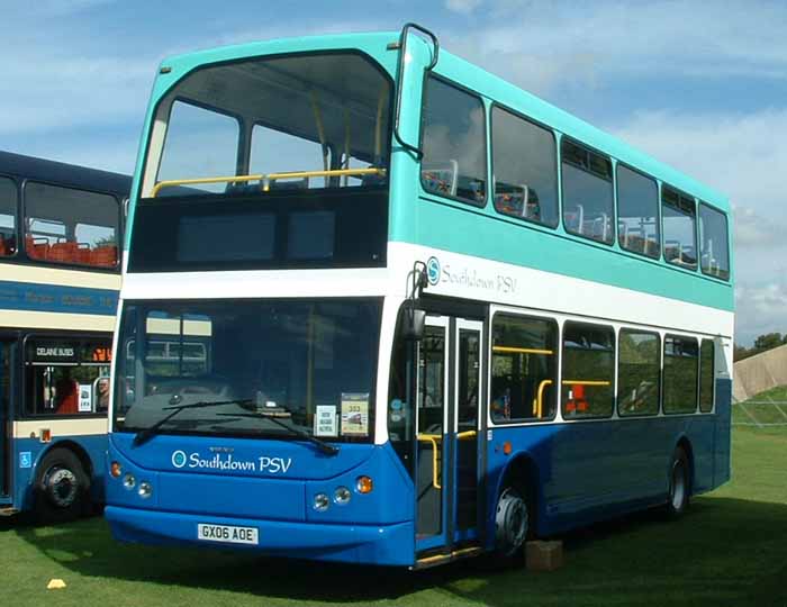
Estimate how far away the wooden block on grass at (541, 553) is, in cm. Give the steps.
Edge pixels: (524, 554), (563, 554)
Real size ~ 37.5 cm
Size in pixels = 563 - 524 = 39 px
Focal length ~ 1390 px
Depth = focal length * real size / size in pixels = 1390 * 37.5 / 39 = 1336.5 cm
